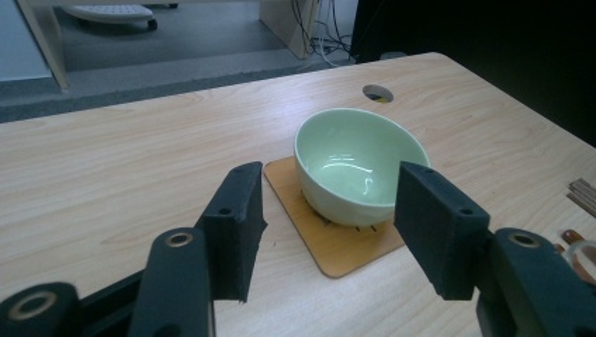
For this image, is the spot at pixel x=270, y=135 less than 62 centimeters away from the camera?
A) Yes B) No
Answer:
A)
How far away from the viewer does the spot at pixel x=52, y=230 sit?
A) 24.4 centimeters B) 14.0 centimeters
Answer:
A)
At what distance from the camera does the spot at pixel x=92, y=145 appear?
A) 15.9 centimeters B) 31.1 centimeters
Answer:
B)
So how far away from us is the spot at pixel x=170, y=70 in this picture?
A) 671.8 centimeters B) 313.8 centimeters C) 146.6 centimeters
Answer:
C)
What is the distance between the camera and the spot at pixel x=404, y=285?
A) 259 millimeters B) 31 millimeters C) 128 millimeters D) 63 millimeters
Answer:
A)
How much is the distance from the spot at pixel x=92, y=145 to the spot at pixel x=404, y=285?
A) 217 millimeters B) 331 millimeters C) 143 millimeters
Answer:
B)
